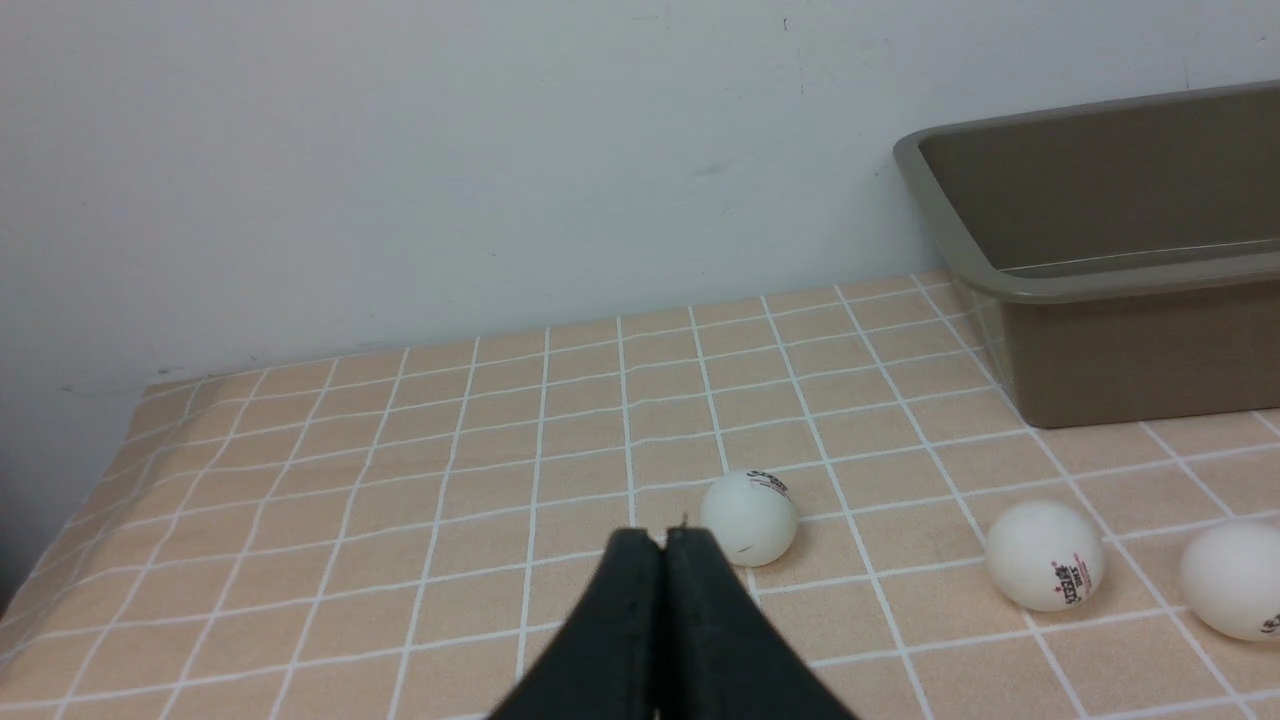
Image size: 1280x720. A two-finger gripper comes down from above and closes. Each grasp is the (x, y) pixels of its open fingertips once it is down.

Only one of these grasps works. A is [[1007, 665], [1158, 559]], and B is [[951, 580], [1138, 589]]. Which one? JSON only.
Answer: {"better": "B", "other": "blocked"}

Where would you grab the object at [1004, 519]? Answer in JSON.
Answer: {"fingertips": [[961, 520], [1134, 660]]}

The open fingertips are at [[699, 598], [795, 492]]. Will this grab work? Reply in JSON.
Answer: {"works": true}

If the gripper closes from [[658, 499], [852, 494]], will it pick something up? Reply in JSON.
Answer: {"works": false, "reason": "misses"}

